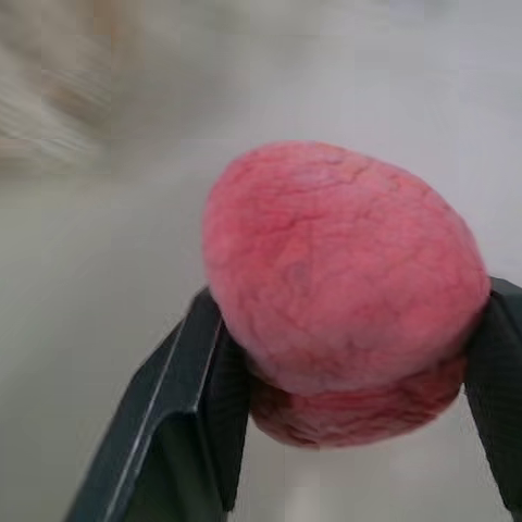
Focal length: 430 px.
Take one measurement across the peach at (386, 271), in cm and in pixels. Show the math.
Actual size ≈ 4.5 cm
Opposite edges: (226, 325), (475, 242)
Size in the image = √((475 − 226)² + (325 − 242)²) = 262 px
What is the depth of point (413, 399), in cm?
7.5
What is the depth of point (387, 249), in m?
0.067
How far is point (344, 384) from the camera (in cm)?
6.8
